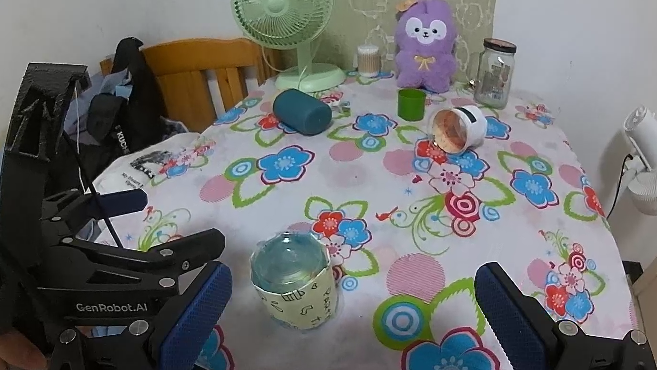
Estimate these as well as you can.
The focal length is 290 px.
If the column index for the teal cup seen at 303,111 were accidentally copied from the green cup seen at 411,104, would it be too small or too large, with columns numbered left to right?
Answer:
too large
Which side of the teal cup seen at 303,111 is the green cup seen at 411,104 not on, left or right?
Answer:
left
